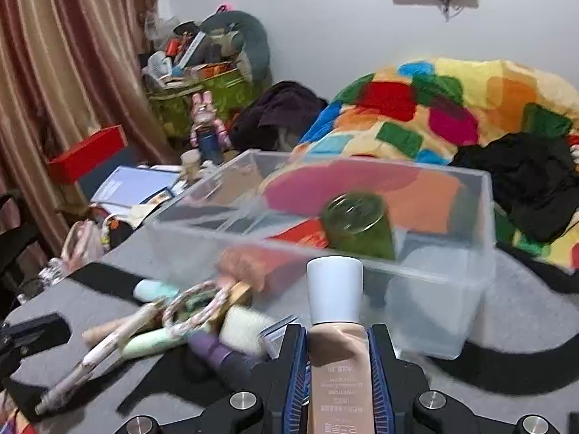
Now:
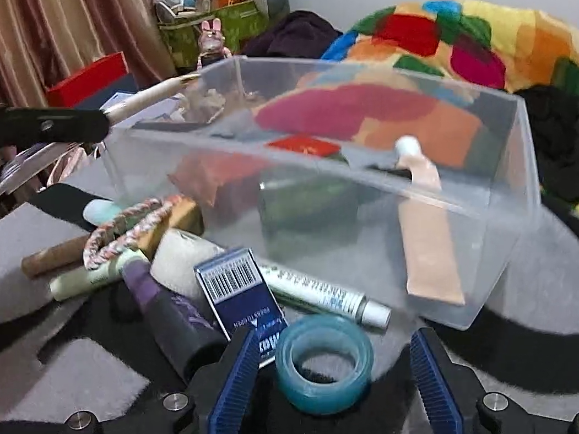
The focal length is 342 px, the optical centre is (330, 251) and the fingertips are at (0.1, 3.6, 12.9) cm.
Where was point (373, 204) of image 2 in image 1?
[382, 281]
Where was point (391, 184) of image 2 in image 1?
[388, 267]
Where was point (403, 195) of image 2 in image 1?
[398, 274]
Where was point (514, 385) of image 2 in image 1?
[498, 392]
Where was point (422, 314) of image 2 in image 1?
[423, 351]
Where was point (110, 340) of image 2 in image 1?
[188, 393]
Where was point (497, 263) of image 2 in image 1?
[470, 310]
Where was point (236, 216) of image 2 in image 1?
[279, 293]
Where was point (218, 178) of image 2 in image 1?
[262, 268]
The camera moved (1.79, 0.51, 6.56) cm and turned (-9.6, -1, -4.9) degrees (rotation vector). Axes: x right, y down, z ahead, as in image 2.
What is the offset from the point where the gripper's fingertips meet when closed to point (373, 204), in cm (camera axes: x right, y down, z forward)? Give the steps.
Same point in image 1: (382, 281)
Lens distortion: small
Corrected for the turn = (382, 281) rotated by (9.6, 1, 4.9) degrees = (388, 228)
Parallax in y = 228 - 204 = 24 px
Pixels from centre = 228 - 251 = -23 px
Depth = (focal length * move down - pixels from centre * move ahead) / parallax = (342 * 0.51 - (-23) * 6.56) / 24 = (174.42 - (-150.88)) / 24 = 325.3 / 24 = 13.6 cm
Right of the camera = (x - centre x) * depth / focal length = (373 - 330) * 13.6 / 342 = 1.7 cm
Down from the camera = (y - centre y) * depth / focal length = (204 - 251) * 13.6 / 342 = -1.9 cm
From the fingertips = (right, down, depth) - fingertips = (1.7, -1.9, 13.6) - (0.1, 3.6, 12.9) = (1.6, -5.5, 0.7) cm
Between the fingers? no
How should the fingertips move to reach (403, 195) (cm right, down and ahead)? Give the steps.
Same point in image 1: (398, 274)
Lens distortion: too large to triangulate
Depth by eye ~ 11.7 cm
Right of the camera = (x - centre x) * depth / focal length = (403 - 330) * 11.7 / 342 = 2.5 cm
Down from the camera = (y - centre y) * depth / focal length = (195 - 251) * 11.7 / 342 = -1.9 cm
From the fingertips = (right, down, depth) - fingertips = (2.5, -1.9, 11.7) - (0.1, 3.6, 12.9) = (2.4, -5.5, -1.2) cm
Between the fingers? no
